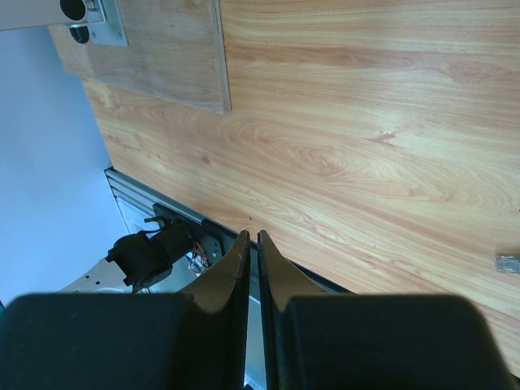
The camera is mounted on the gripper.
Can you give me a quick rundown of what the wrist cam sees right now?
The camera looks over a light wood-grain tabletop, with dark gripper fingers in the foreground. There's a wooden board with metal hardware near the top left and a small grey item at the right edge. Beyond the table edge there's a dark rail and part of a white and black robot arm or similar device.
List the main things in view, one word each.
gripper, table, board, rail, cables
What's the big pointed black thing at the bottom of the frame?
the gripper's fingers
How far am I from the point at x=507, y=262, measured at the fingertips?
roughly 0.215 meters
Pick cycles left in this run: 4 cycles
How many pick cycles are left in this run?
There are 4 cycles left in this run.
